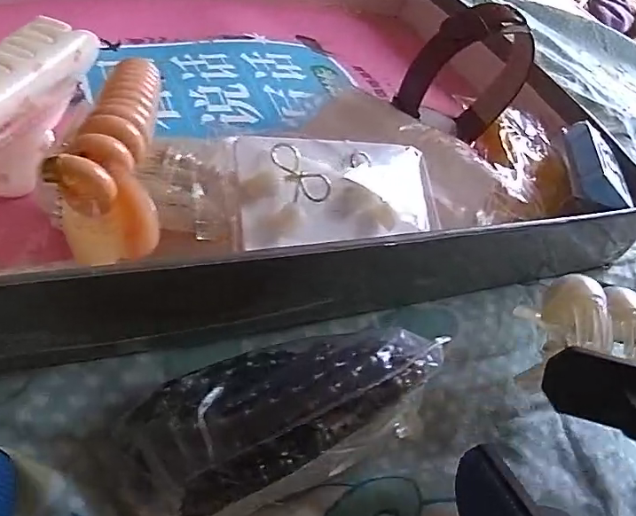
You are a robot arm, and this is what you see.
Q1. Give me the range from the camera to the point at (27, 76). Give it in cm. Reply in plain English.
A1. Somewhere near 13.3 centimeters.

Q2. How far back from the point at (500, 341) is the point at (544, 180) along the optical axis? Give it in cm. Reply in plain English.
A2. 4.2 centimeters farther.

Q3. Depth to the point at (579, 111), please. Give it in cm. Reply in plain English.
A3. I'd estimate 25.1 centimeters.

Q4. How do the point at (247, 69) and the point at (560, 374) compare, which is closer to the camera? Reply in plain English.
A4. It looks like the point at (560, 374) is nearer.

